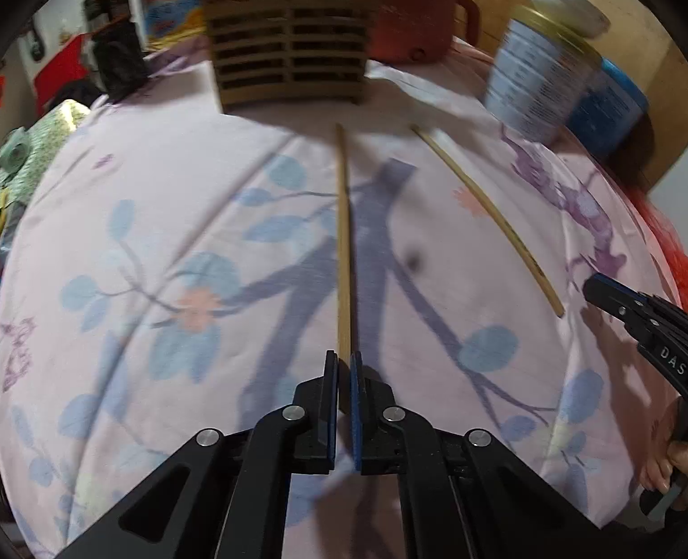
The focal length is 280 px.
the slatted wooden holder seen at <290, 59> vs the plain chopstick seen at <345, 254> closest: The plain chopstick.
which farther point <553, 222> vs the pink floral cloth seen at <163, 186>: Point <553, 222>.
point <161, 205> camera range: 6.4 inches.
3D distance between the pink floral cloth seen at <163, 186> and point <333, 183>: 5.2 inches.
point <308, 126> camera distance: 8.3 inches.
